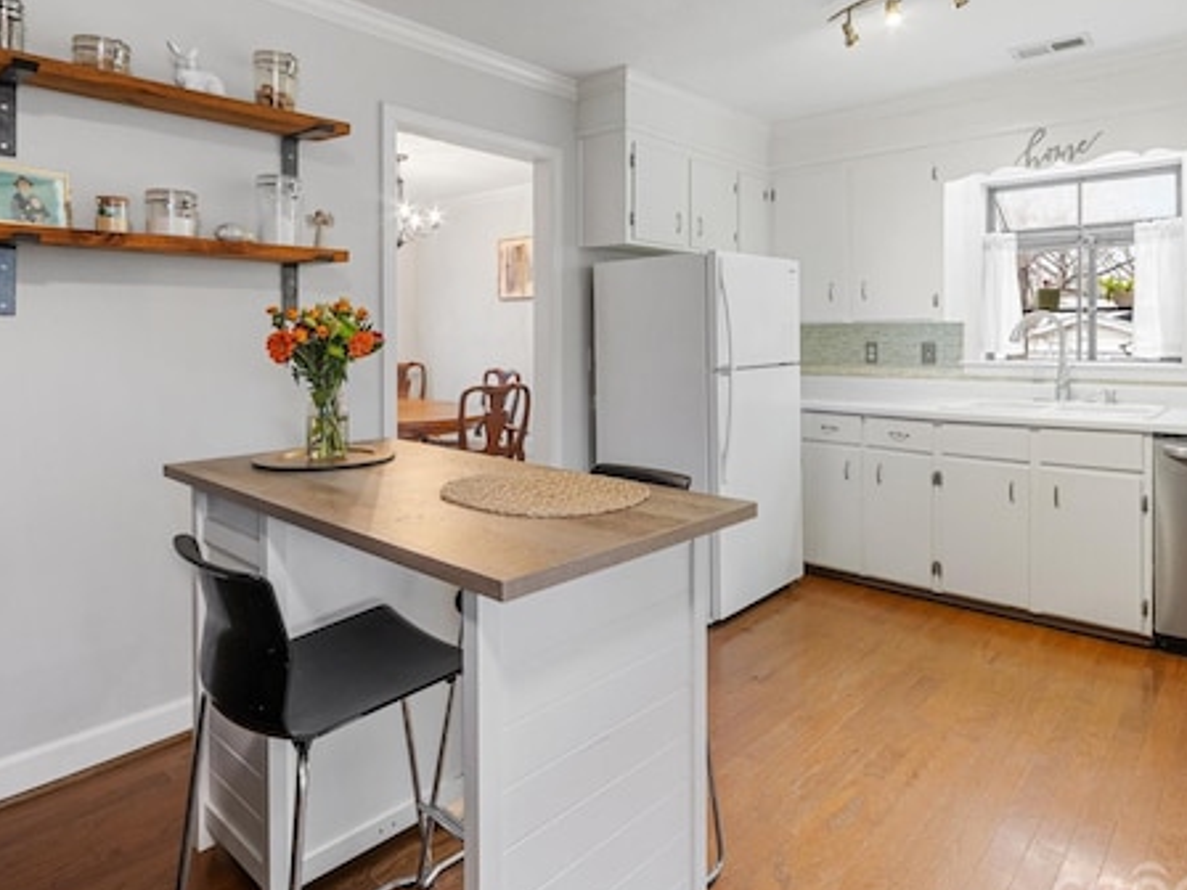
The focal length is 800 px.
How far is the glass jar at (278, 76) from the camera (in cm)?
259.2
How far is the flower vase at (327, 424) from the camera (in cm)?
200.4
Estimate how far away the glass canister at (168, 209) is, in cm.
236.7
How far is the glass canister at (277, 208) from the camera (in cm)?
263.1
